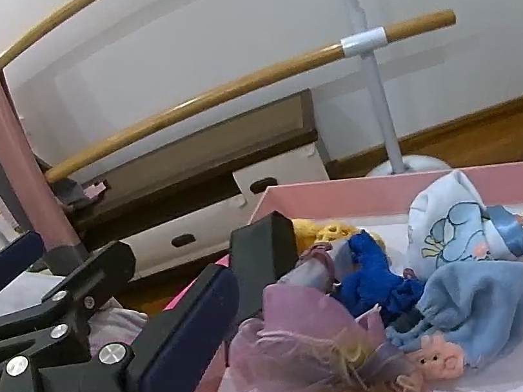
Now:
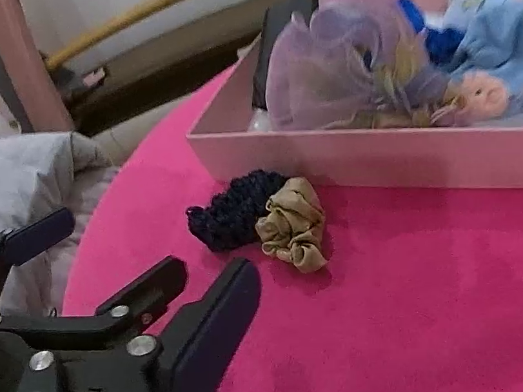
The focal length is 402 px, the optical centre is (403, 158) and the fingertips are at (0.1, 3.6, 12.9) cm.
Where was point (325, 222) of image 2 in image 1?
out of view
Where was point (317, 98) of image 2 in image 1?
[279, 385]
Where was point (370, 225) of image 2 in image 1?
out of view
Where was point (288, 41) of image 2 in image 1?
[245, 336]
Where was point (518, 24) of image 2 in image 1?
[475, 293]
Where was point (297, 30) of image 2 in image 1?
[253, 326]
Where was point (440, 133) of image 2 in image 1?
out of view
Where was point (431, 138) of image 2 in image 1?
out of view
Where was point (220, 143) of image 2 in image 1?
out of view
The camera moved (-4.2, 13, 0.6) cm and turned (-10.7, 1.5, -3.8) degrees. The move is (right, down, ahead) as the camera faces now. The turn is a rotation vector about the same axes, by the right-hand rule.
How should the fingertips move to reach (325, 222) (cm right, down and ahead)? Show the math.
In image 1: out of view, so can't triangulate
Depth: about 23.1 cm
Right of the camera: about -4.6 cm
Down from the camera: about 3.8 cm
From the fingertips = (right, down, depth) - fingertips = (-4.6, 3.8, 23.1) - (0.1, 3.6, 12.9) = (-4.7, 0.2, 10.2) cm
Between the fingers? no
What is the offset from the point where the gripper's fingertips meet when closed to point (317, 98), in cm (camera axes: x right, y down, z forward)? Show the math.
In image 1: (279, 385)
Lens distortion: too large to triangulate
Depth: about 23.0 cm
Right of the camera = (x - centre x) * depth / focal length = (317 - 403) * 23.0 / 402 = -4.9 cm
Down from the camera = (y - centre y) * depth / focal length = (98 - 158) * 23.0 / 402 = -3.4 cm
From the fingertips = (right, down, depth) - fingertips = (-4.9, -3.4, 23.0) - (0.1, 3.6, 12.9) = (-5.0, -7.0, 10.1) cm
Between the fingers? no
